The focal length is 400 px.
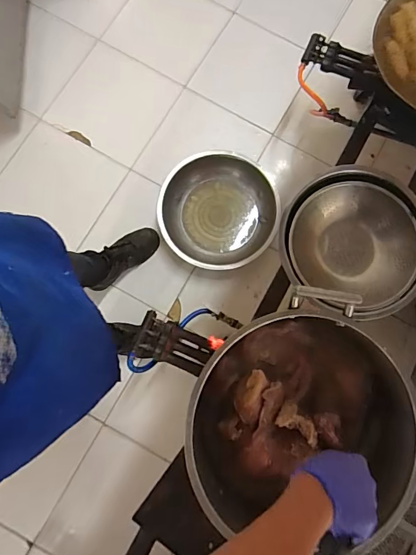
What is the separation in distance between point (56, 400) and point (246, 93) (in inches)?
49.12

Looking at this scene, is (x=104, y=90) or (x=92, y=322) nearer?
(x=92, y=322)

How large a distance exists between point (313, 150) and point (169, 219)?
57.9 cm

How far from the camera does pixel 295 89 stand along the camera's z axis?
1387 mm

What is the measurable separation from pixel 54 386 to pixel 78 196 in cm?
101.8

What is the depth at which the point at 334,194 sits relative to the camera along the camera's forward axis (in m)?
1.044

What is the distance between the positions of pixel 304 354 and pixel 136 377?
2.254 ft

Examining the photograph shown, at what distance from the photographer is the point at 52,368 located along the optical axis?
1.899ft

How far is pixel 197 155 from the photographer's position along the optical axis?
1.349m

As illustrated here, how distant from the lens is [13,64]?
1.273m

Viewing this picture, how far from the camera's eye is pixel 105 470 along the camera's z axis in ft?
4.508

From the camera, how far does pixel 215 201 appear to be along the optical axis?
4.715ft

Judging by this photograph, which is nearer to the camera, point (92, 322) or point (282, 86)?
point (92, 322)

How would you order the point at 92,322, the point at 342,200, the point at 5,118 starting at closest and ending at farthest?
1. the point at 92,322
2. the point at 342,200
3. the point at 5,118

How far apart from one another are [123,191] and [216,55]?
63.8 centimetres

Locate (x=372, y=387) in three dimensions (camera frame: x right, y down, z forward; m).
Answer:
(0.347, 0.228, 0.836)

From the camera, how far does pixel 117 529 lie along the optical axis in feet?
4.379

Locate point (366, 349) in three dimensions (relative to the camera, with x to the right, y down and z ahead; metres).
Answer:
(0.351, 0.154, 0.870)

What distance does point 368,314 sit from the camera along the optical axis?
0.998 metres

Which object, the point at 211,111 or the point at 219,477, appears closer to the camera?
the point at 219,477

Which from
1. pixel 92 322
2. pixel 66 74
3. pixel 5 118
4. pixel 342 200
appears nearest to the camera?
pixel 92 322

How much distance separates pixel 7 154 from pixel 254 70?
3.066 feet

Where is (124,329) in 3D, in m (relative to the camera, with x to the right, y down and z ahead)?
(-0.248, 0.152, 1.284)
